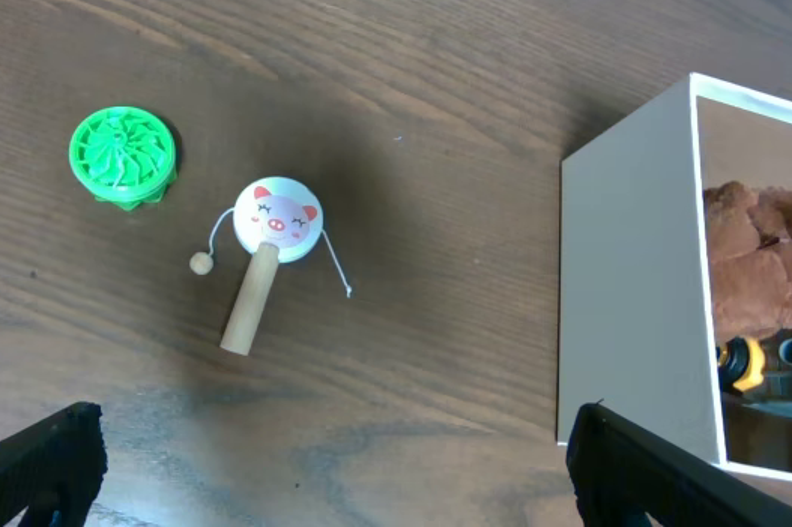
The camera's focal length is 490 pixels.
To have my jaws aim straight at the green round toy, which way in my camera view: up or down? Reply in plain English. That's a move up.
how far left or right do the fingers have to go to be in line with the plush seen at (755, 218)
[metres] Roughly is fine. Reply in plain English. 0.22 m to the right, roughly.
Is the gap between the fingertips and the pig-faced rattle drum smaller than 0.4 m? Yes.
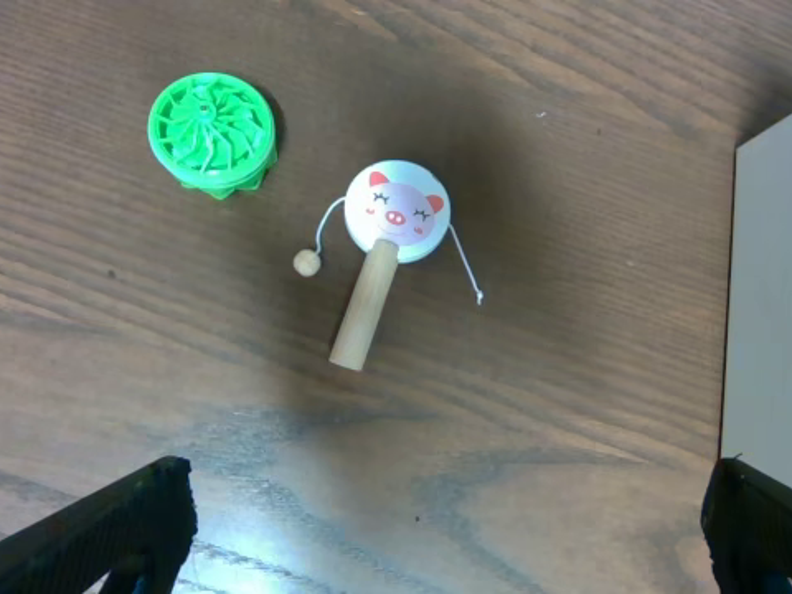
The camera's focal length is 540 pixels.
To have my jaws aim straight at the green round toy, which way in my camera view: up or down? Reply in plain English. That's a move up.
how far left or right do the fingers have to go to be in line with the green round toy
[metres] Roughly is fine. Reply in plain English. 0.10 m to the left, roughly.
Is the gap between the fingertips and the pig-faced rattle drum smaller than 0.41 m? Yes.
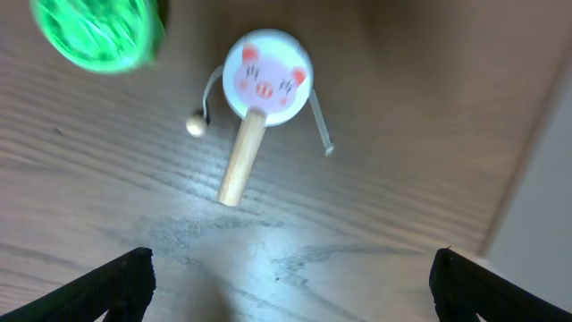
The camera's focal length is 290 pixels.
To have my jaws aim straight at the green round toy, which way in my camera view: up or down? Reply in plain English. That's a move up.
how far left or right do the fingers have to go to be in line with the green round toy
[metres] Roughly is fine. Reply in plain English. 0.09 m to the left, roughly.
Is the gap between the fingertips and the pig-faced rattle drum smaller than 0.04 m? No.
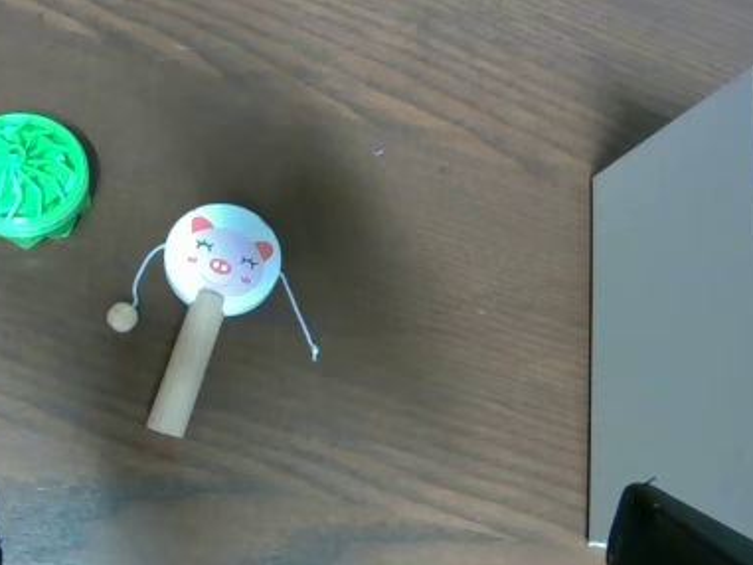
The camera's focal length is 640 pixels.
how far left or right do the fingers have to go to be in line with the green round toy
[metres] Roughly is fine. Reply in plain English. 0.11 m to the left, roughly.
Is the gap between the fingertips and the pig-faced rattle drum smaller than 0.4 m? Yes.
